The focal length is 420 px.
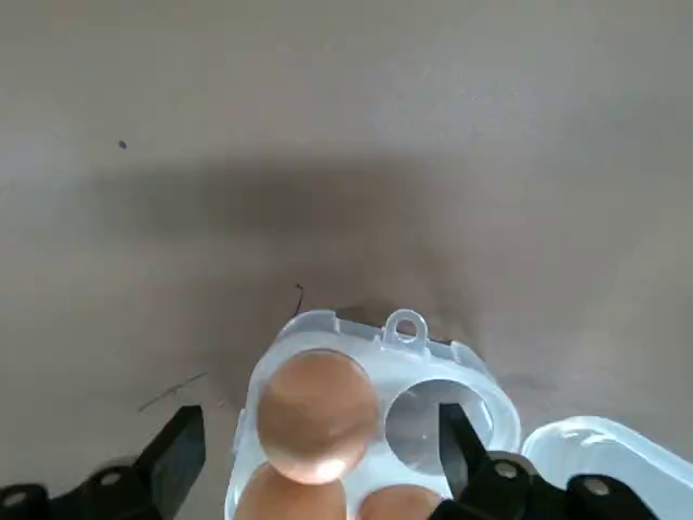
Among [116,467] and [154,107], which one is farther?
[154,107]

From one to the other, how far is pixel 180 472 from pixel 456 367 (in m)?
0.096

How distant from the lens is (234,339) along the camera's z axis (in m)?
0.187

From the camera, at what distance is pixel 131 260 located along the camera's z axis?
0.182 metres

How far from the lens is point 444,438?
0.130 m

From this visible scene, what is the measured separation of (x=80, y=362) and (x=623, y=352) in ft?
0.796

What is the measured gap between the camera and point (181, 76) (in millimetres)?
164

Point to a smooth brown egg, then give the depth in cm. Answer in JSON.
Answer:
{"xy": [316, 414], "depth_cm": 13.6}

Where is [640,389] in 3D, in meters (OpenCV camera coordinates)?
(0.126, 0.055, 0.180)

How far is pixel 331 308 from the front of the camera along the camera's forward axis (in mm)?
181

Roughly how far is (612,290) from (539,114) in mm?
78

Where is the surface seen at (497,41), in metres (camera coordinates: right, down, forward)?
(0.056, -0.082, 0.155)

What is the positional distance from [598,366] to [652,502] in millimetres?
54

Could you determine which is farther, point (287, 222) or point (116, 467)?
point (287, 222)

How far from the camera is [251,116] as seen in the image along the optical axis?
166 mm

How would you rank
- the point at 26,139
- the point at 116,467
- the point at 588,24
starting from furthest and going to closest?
the point at 26,139 → the point at 588,24 → the point at 116,467

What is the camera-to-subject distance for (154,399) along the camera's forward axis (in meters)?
0.196

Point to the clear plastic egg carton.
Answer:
[381,467]

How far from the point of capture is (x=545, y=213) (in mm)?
167
